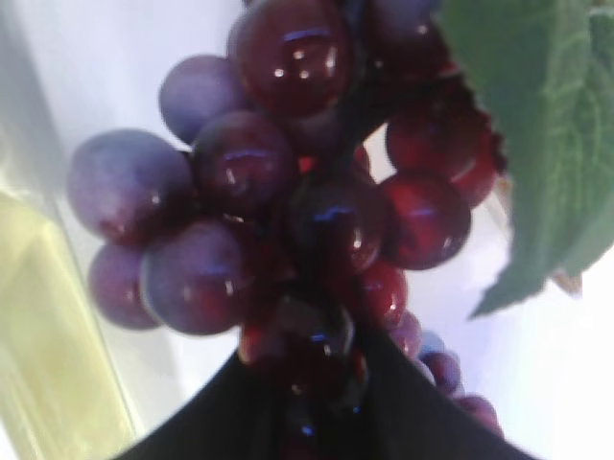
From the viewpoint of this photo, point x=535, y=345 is 8.8 inches away.
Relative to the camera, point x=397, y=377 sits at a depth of 3.3 inches.
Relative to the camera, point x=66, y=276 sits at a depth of 5.2 inches.
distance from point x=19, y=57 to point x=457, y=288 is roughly 6.8 inches
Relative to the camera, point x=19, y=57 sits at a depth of 5.1 inches.
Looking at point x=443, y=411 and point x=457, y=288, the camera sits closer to point x=443, y=411.
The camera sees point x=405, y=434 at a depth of 2.6 inches.
